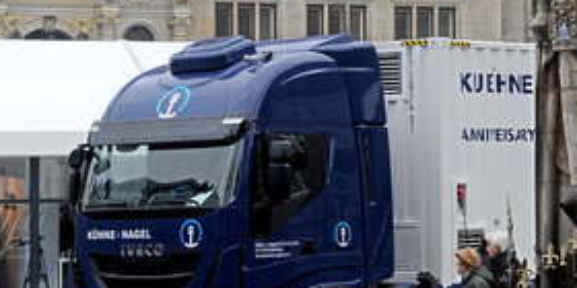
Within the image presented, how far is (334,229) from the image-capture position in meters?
22.8

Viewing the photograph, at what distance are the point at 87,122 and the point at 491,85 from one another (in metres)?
11.4

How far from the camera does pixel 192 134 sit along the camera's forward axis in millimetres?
22414

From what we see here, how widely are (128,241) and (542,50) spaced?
24.3 feet

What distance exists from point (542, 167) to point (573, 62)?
835 millimetres

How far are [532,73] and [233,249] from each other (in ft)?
14.2

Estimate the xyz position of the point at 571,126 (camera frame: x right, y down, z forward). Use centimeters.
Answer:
(189, -12, 1575)

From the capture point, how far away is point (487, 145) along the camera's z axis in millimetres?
23959

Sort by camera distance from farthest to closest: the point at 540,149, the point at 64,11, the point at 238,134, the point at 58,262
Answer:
the point at 64,11 → the point at 58,262 → the point at 238,134 → the point at 540,149

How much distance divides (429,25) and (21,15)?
389 inches

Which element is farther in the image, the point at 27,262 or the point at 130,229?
the point at 27,262

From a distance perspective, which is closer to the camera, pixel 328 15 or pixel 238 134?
pixel 238 134

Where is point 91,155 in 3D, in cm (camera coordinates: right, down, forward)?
(-193, 11, 2341)

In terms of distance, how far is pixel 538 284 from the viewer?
15.1 meters

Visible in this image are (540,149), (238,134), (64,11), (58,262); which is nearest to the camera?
(540,149)

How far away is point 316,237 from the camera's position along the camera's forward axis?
22661 millimetres

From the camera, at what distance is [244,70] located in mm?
22801

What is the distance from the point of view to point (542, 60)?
16063 mm

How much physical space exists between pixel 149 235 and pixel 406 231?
9.83 ft

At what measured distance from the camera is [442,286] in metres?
23.7

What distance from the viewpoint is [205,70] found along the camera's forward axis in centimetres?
2323

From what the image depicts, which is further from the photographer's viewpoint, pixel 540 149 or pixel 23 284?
pixel 23 284

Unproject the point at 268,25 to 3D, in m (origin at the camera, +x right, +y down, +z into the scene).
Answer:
(-0.44, -2.64, 52.98)
